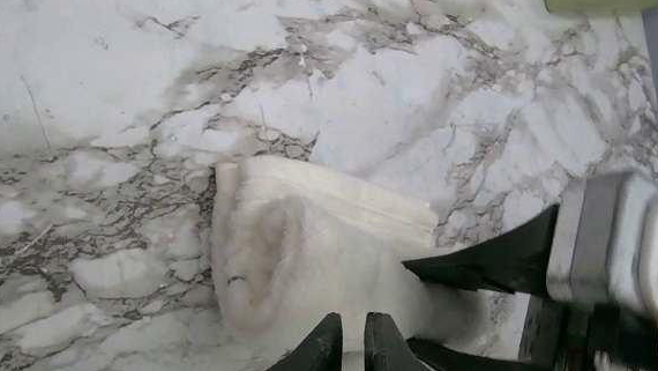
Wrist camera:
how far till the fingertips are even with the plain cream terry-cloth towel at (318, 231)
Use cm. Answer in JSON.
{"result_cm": 7.5}
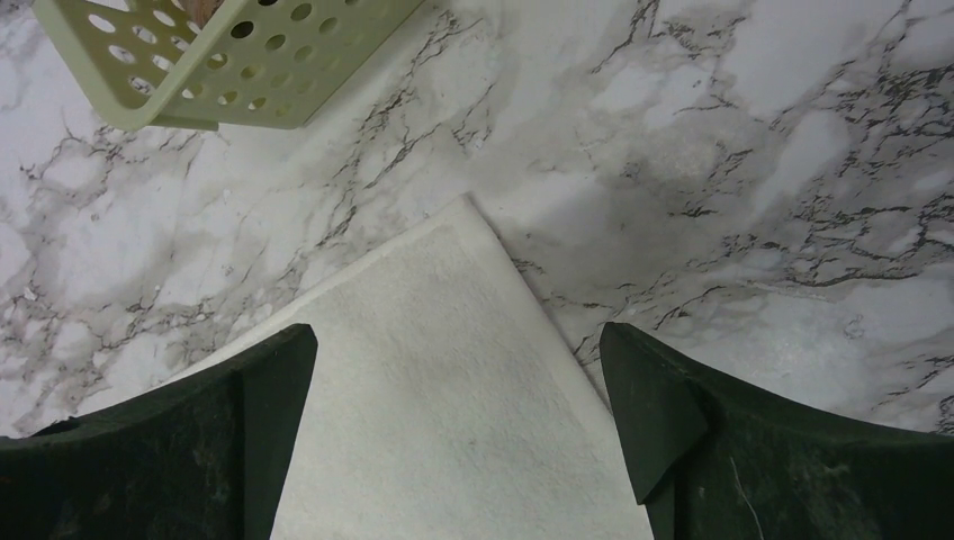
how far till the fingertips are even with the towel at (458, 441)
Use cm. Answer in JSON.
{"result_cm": 0.6}
